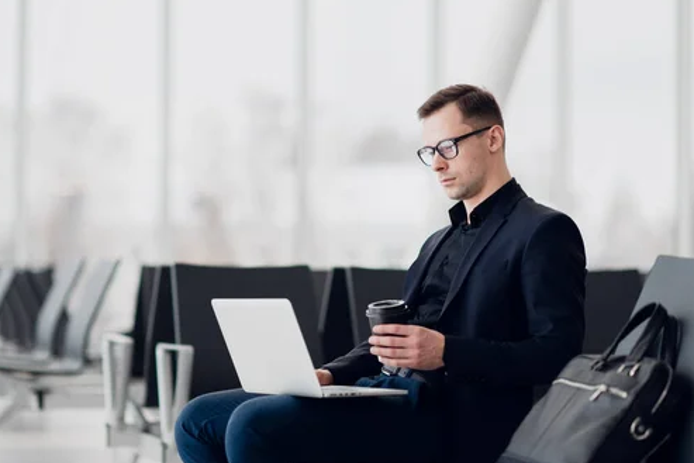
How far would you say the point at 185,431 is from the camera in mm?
2964

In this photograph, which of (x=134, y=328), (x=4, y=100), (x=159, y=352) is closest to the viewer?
(x=159, y=352)

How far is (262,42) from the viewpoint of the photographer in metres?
10.8

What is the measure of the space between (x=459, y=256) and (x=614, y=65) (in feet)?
29.7

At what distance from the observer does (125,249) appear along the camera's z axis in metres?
10.6

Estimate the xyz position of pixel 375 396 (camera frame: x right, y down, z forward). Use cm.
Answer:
(6, 34, 273)

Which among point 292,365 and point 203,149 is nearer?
point 292,365

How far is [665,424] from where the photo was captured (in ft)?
7.64

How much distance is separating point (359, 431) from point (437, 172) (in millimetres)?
576

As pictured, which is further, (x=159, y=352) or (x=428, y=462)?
(x=159, y=352)

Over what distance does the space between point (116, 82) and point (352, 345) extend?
6.42 metres

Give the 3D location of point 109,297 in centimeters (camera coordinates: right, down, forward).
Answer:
(-190, 53, 1052)

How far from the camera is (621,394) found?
7.44 feet

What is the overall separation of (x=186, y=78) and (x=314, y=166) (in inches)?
50.8

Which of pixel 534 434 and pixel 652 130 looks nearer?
pixel 534 434

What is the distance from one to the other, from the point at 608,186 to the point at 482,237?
9.17 metres

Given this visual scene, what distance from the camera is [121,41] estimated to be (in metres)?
10.4

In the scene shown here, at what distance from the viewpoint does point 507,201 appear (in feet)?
9.18

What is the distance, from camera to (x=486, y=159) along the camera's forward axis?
111 inches

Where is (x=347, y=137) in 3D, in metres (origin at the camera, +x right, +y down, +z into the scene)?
(0.00, -0.78, 10.99)

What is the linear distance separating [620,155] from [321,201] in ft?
8.97

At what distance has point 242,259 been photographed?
10.9 meters

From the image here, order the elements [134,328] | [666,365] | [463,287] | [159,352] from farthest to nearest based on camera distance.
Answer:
[134,328], [159,352], [463,287], [666,365]
